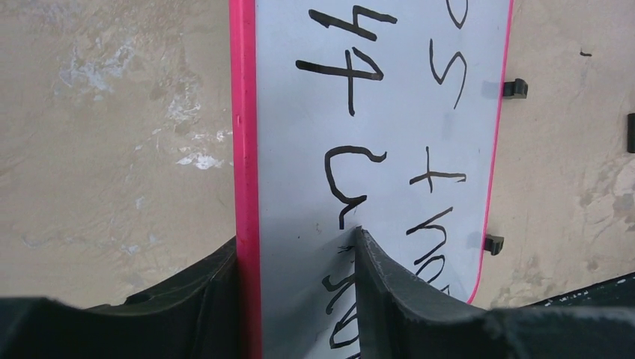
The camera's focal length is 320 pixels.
line length the spot at pixel column 507, row 84 to the spot at pixel column 224, row 93 (centimeters) = 25.8
proximity winner the spot at pixel column 463, row 34 vs the spot at pixel column 507, row 84 = spot at pixel column 463, row 34
the spot at pixel column 224, row 93 observed depth (centimeters) = 28.9
